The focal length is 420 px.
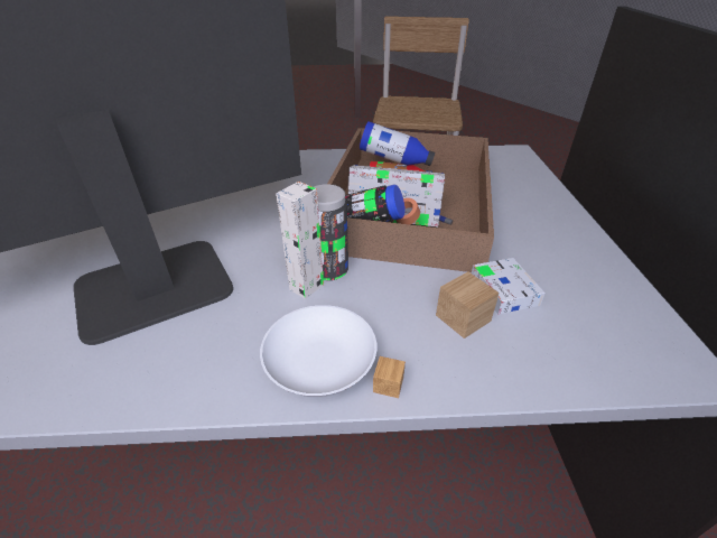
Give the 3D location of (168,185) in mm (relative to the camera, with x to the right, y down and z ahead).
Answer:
(-268, -118, 598)

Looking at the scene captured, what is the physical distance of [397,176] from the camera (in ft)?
2.539

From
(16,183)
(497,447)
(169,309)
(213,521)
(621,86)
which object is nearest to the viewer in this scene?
(16,183)

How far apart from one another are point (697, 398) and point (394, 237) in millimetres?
450

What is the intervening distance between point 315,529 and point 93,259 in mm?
855

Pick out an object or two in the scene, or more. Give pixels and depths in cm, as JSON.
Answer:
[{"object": "cube", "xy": [389, 377], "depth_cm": 50.7}, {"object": "jar", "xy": [376, 204], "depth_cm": 70.6}, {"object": "bowl", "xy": [318, 351], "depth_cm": 57.4}, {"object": "box", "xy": [510, 285], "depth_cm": 64.3}]

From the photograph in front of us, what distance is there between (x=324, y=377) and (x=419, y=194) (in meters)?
0.394

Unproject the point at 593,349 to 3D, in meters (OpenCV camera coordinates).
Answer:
(0.322, 0.110, 0.581)

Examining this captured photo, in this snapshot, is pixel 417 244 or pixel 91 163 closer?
pixel 91 163

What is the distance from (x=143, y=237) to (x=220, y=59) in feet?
0.851

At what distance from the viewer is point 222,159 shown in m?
0.617

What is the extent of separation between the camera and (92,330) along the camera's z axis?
1.960ft

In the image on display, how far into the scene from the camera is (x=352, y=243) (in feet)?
2.373

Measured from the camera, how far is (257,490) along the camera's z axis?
117.6cm

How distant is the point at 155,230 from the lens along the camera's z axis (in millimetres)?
809

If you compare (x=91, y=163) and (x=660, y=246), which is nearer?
(x=91, y=163)

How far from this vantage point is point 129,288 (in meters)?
0.665

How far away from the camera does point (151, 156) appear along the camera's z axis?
0.566 meters
